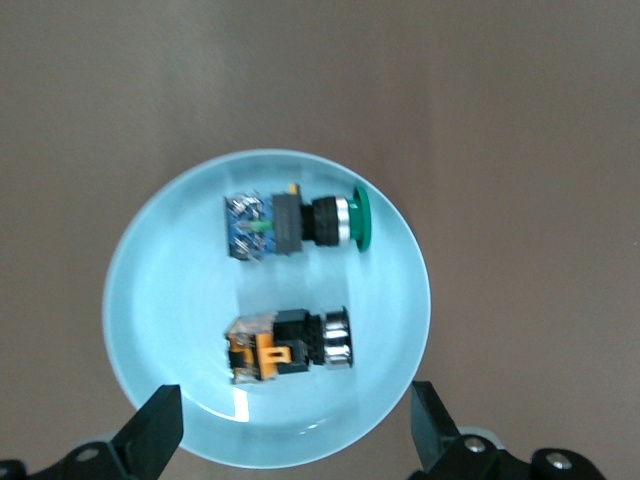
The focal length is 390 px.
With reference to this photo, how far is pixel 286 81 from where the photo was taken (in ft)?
0.76

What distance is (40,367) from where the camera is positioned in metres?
0.22

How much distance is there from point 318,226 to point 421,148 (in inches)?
3.51

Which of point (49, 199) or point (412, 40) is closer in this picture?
point (49, 199)

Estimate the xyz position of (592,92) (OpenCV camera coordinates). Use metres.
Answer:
(0.180, -0.102, 0.257)

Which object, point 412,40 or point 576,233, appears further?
point 576,233

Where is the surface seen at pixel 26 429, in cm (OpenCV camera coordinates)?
(-17.2, 10.8, 22.4)

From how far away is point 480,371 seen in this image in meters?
0.26

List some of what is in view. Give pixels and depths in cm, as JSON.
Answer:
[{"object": "orange switch", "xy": [284, 346], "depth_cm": 20.5}]

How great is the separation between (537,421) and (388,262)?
0.521 ft

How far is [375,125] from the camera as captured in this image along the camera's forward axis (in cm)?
23.9

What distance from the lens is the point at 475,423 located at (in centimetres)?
26.1

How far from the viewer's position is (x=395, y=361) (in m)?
0.24

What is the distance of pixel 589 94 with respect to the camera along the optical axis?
257mm

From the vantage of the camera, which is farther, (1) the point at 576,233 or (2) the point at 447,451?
(1) the point at 576,233

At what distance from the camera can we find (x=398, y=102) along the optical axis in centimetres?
24.0

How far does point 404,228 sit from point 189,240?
0.12 m

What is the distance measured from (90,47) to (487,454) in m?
0.27
